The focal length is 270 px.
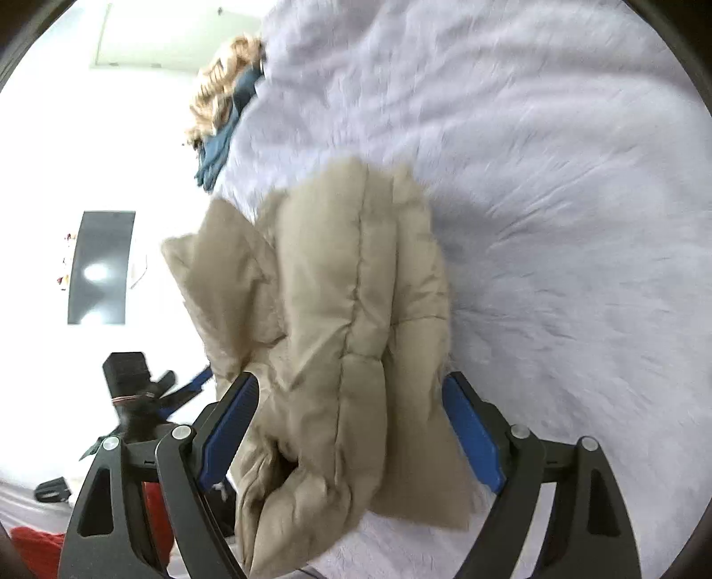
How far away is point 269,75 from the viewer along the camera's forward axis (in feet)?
0.955

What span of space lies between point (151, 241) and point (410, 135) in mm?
1750

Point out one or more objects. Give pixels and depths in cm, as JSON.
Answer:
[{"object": "beige jacket", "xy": [347, 339], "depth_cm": 10.7}]

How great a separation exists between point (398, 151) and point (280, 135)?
0.201 m

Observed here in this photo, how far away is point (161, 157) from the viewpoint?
1430mm

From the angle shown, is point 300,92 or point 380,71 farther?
point 300,92

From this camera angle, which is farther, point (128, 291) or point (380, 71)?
point (128, 291)

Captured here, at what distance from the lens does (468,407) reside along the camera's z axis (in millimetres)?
84

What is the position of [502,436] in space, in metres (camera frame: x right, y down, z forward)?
(0.047, 0.040, 0.066)

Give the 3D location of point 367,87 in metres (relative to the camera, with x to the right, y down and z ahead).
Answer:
(0.018, -0.207, 0.201)

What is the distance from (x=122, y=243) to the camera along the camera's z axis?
3.812 feet

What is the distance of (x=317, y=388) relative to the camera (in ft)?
0.345

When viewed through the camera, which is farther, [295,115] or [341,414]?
[295,115]

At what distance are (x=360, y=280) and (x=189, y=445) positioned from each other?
0.088 m

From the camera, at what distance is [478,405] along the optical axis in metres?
0.083

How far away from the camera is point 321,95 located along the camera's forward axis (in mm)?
252

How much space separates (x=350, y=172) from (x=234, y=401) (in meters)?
0.111

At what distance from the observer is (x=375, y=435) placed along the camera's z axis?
0.104 meters
